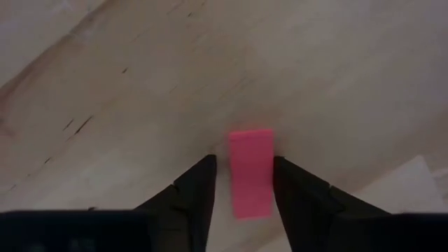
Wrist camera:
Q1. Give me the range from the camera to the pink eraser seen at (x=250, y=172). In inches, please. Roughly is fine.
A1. 4

